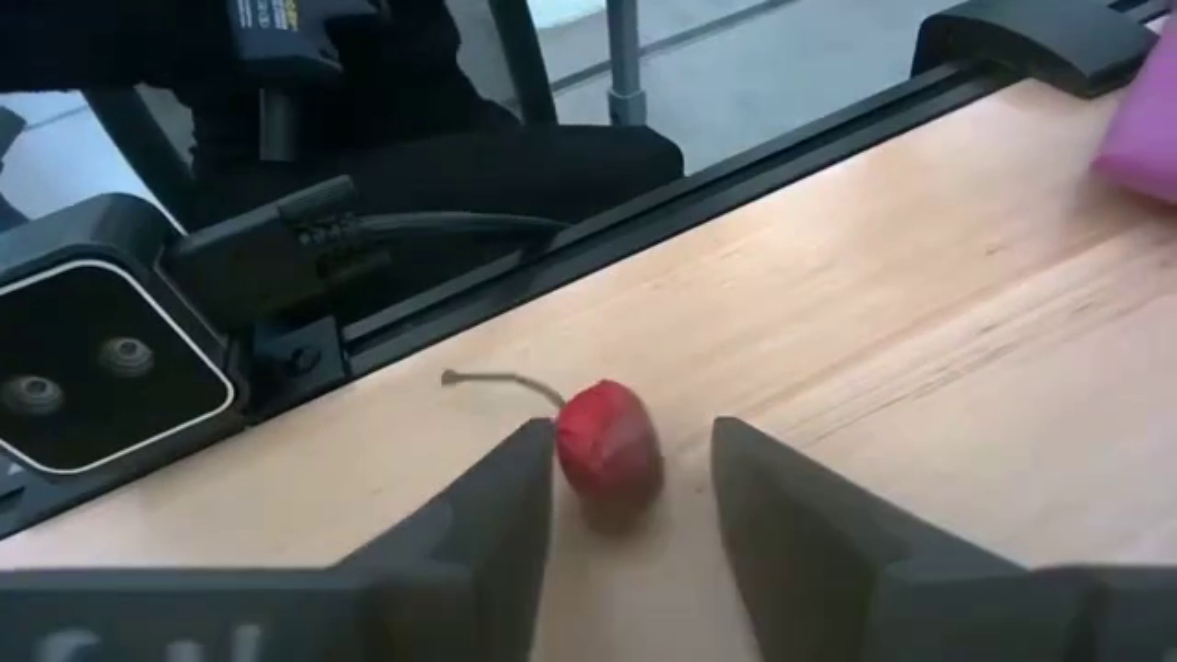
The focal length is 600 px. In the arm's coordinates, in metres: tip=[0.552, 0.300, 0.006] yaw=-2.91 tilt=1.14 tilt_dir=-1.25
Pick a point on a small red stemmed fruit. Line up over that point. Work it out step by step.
Small red stemmed fruit: pixel (607, 442)
Spot straight below the gripper: (643, 436)
Error right in the image ≈ -0.005 m
Error up in the image ≈ -0.004 m
Image right, in the arm's axes = (cos(yaw), sin(yaw)) = (cos(-2.91), sin(-2.91)) = (-0.973, -0.230)
Image up, in the arm's axes = (-sin(yaw), cos(yaw)) = (0.230, -0.973)
Move = error right * image right + error up * image up = -0.005 * (-0.973, -0.230) + (-0.004) * (0.230, -0.973) = (0.004, 0.005) m
Target = tip + move = (0.552, 0.300) + (0.004, 0.005) = (0.556, 0.305) m
Distance to move = sqrt(0.004^2 + 0.005^2) = 0.006 m
Lined up before the move (within 0.02 m)? 0.006 < 0.02, so yes
